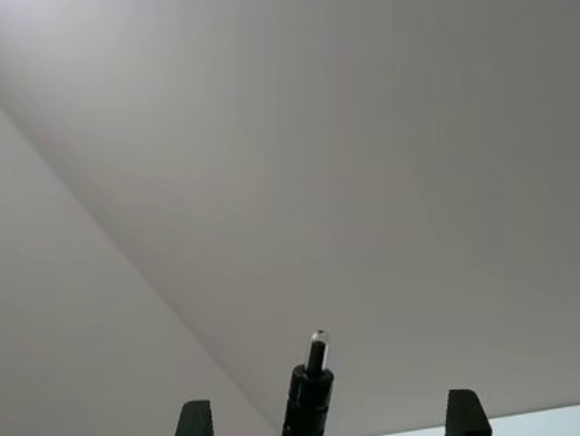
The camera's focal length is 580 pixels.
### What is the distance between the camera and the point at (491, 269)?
About 0.489 m.

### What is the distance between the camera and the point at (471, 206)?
About 0.468 m.

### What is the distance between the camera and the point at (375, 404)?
About 0.740 m.

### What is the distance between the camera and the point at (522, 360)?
About 0.522 m.

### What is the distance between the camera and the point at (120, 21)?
About 0.637 m.

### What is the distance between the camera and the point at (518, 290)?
About 0.482 m.

